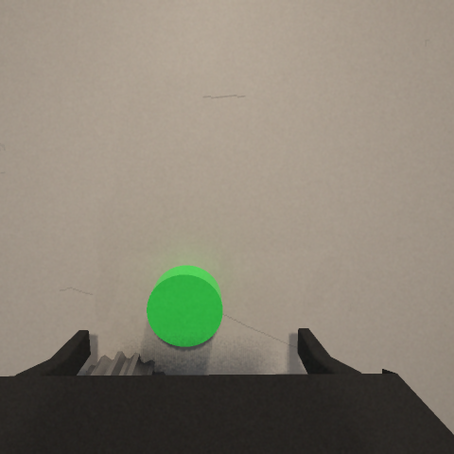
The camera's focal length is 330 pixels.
Does the robot need to move its hand up or down, as its camera sees things, to point at the cap? Up
Does the robot need to move its hand up or down, as its camera sees things, to point at the spot at pixel (3, 60)? Up
Does the robot need to move its hand up or down, as its camera sees things, to point at the spot at pixel (28, 228)? Up
Does the robot need to move its hand up or down, as its camera sees things, to point at the spot at pixel (103, 202)? Up
The cap sideways from the fingers: how far, in millimeters? 3 mm to the left
Could you work out how far sideways the hand needs to shift to line up with the spot at pixel (28, 228), in millimeters? 81 mm to the left
The spot at pixel (103, 202), relative to the gripper: left side or right side? Left
What's the remaining forward stroke to the spot at pixel (28, 228), in millimeters? 13 mm
